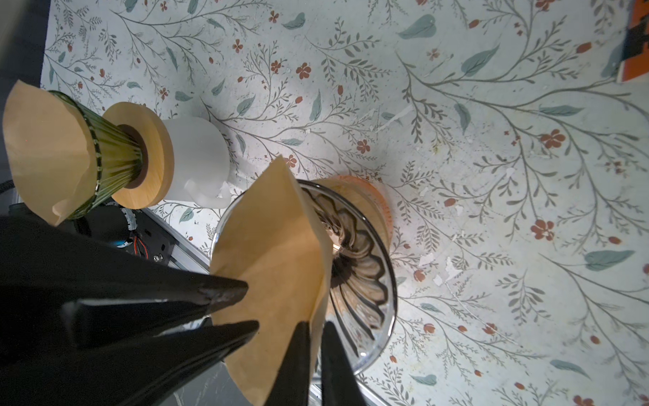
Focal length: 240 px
17 cm: is the spot at x=207, y=293 farther than that from the camera? Yes or no?
no
4 cm: is the spot at x=79, y=236 farther than that from the camera? Yes or no?
yes
19 cm: is the spot at x=169, y=298 farther than that from the camera? Yes or no?
no
10 cm: is the spot at x=499, y=205 farther than that from the camera? Yes or no?
yes
10 cm: is the spot at x=583, y=161 farther than that from the camera? Yes or no?
yes
11 cm: is the spot at x=507, y=56 farther than that from the camera? Yes or no?
yes
